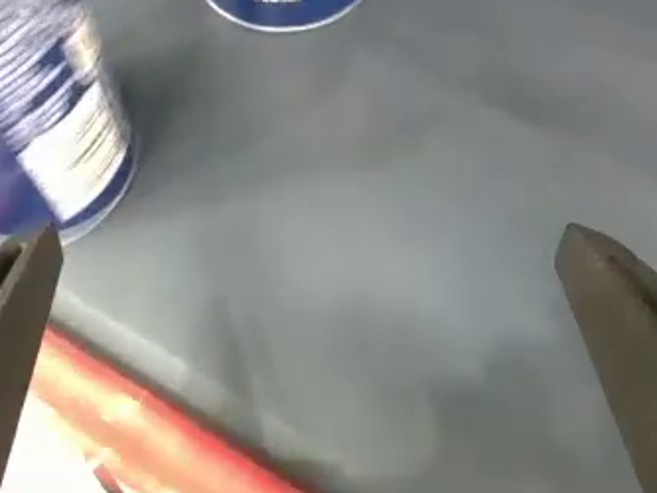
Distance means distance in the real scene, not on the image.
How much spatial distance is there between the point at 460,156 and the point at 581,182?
4.0cm

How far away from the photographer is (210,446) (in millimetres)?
172

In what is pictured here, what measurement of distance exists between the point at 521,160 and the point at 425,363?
81 mm

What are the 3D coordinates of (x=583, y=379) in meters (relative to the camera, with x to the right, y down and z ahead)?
(0.071, 0.038, 0.190)

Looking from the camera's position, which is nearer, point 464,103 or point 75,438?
point 75,438

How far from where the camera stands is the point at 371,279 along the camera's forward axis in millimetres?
201

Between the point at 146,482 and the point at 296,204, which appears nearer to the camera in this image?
the point at 146,482

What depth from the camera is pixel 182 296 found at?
19.6 cm

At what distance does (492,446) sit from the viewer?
0.18 meters

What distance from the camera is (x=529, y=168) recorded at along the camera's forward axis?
22.4cm

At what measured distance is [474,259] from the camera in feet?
0.68

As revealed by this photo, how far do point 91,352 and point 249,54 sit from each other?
0.397 feet

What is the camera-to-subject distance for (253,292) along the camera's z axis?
0.20 metres

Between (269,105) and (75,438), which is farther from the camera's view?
(269,105)

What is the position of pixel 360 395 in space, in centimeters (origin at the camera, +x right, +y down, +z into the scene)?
(0.8, 4.3, 18.6)

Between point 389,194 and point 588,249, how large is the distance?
0.337 feet

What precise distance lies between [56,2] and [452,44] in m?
0.15

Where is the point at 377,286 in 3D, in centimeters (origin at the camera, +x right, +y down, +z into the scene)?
(1.4, 1.3, 19.9)

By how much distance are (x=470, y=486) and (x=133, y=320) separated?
0.11m

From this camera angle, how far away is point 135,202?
0.21 m

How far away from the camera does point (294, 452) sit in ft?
0.59
